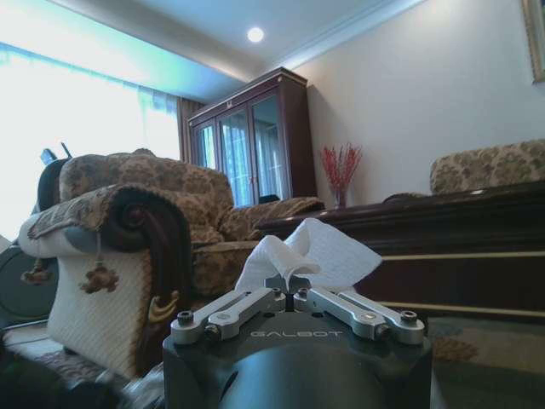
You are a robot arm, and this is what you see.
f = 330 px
Give me the range from the camera to the spot at pixel 54,209.
Answer: That's 1.24 metres.
Next: the spot at pixel 276,27 or the spot at pixel 512,119, which is closer to the camera?
Answer: Going with the spot at pixel 512,119.
The spot at pixel 140,71 is further than the spot at pixel 387,286 by how much?
Answer: About 2.85 metres.
Distance of the spot at pixel 326,93 from camera < 6 metres?
Answer: Yes
What's the camera depth reading for the spot at pixel 470,59?
Answer: I'd say 2.48 metres.
How far would I have to move to get from the spot at pixel 512,119 to the spot at pixel 54,209 in a straight line?
Answer: That's roughly 2.78 metres.
